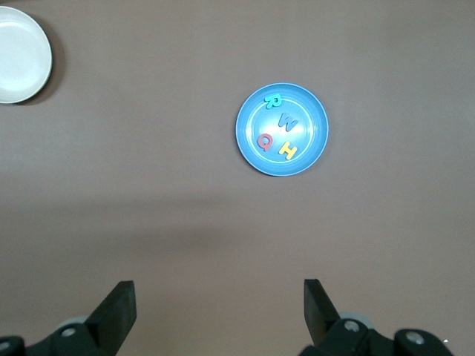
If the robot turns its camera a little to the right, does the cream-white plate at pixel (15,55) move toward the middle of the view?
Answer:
no
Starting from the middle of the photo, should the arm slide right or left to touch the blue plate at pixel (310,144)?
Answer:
right
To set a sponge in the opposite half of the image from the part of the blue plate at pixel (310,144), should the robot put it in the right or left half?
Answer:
left
